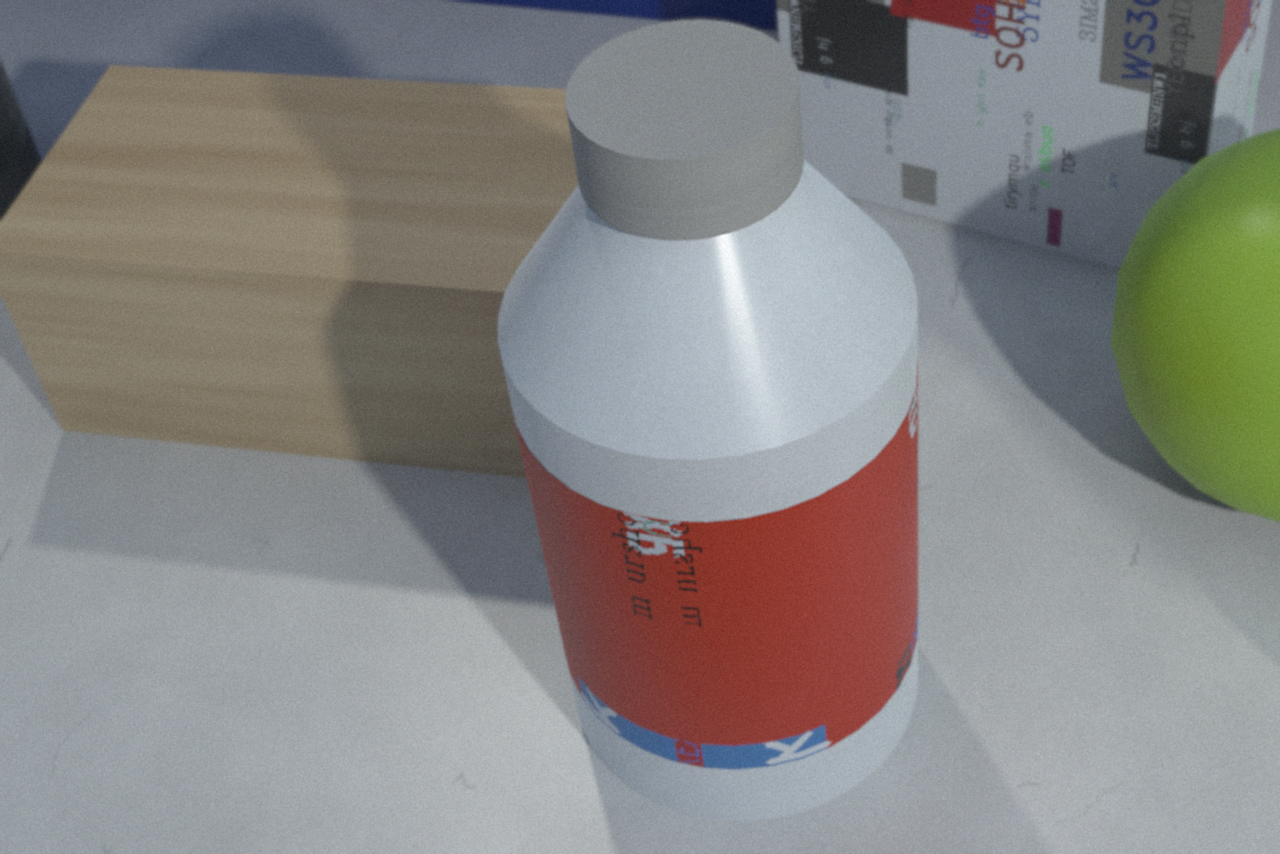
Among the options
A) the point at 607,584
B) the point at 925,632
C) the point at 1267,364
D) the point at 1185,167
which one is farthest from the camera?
the point at 1185,167

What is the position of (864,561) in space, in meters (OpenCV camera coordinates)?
(0.032, 0.019, 0.277)

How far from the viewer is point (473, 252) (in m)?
0.344

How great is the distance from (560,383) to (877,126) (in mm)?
166

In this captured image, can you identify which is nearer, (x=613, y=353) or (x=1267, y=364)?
(x=613, y=353)

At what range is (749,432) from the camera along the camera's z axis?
0.250 meters

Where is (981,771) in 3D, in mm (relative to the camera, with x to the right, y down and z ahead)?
(56, 56, 313)

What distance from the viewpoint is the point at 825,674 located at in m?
0.288

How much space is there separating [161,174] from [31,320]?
0.038 metres

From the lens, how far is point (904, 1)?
0.375 meters

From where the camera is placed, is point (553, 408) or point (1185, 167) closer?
point (553, 408)

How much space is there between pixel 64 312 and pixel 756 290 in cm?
17.3

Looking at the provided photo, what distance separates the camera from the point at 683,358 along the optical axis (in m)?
0.248

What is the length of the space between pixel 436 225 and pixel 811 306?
11.8 cm

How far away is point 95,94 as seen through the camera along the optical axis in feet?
1.285

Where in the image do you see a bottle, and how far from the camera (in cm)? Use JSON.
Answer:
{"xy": [720, 434], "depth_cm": 25.0}

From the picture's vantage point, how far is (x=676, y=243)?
0.245 metres

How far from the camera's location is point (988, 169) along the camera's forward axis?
0.394m
